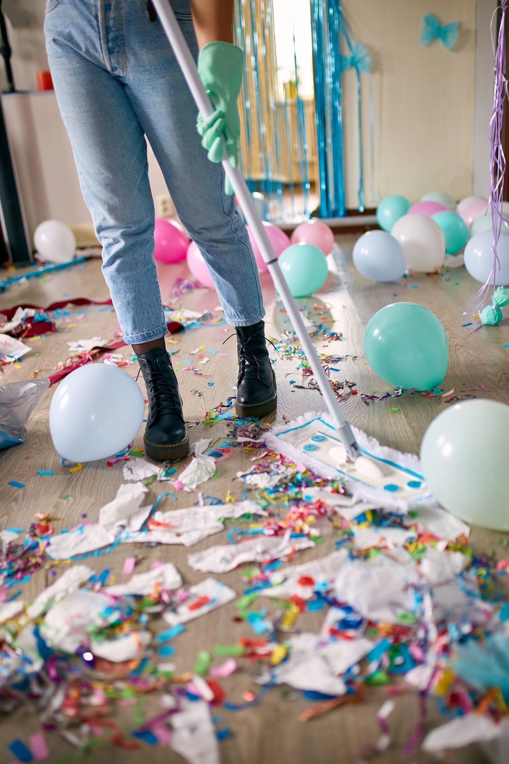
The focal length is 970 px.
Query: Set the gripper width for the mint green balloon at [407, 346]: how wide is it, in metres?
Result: 0.168 metres.
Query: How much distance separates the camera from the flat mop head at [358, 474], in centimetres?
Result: 171.9 centimetres.
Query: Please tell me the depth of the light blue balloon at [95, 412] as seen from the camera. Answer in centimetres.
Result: 181.2 centimetres.
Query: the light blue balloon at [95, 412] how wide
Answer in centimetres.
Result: 17.5 centimetres.
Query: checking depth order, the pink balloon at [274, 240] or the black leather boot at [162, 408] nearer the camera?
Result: The black leather boot.
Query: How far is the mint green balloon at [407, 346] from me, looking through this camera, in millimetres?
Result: 1995 millimetres.
